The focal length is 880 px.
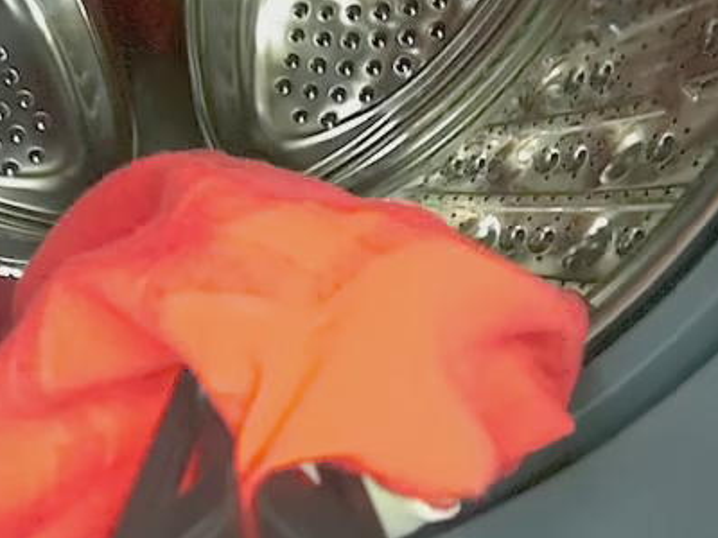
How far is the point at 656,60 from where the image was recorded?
378 millimetres

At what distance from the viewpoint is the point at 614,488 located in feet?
0.67

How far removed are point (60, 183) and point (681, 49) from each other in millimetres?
308

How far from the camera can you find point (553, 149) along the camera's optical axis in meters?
0.41

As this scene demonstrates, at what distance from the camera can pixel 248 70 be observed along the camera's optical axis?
446 mm

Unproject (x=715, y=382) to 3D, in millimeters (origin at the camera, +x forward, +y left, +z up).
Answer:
(193, -74, -24)

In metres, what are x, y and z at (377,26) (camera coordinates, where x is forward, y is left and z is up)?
(0.449, -0.009, 0.125)

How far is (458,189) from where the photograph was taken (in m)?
0.44

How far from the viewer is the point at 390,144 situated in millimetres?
476

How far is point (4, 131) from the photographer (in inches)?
17.24

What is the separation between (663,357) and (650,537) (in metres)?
0.04

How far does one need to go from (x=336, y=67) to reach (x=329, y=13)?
0.100 ft

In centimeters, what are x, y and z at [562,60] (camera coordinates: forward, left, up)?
(43.0, -9.7, 10.1)

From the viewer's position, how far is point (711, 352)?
0.20m

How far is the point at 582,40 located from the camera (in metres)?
0.42

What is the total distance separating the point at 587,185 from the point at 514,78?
0.286 ft

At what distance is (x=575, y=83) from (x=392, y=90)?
98 millimetres
